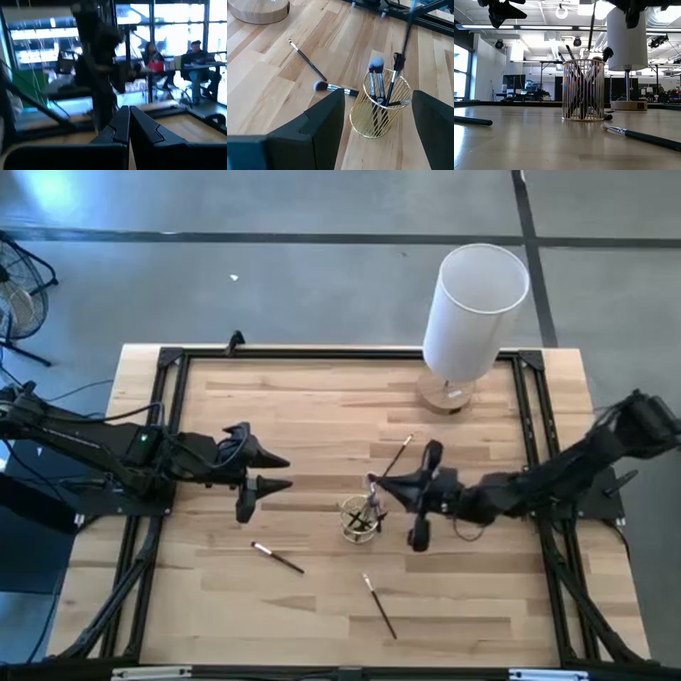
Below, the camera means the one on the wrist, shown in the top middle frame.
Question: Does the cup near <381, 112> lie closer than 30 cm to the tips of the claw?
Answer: Yes.

